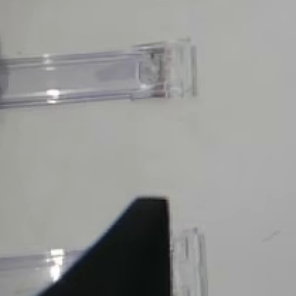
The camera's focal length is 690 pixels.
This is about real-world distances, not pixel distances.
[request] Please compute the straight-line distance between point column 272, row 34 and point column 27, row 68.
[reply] 0.139 metres
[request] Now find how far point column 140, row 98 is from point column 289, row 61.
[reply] 0.086 metres
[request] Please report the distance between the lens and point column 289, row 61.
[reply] 0.382 metres
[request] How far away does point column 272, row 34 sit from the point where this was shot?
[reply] 0.395 metres
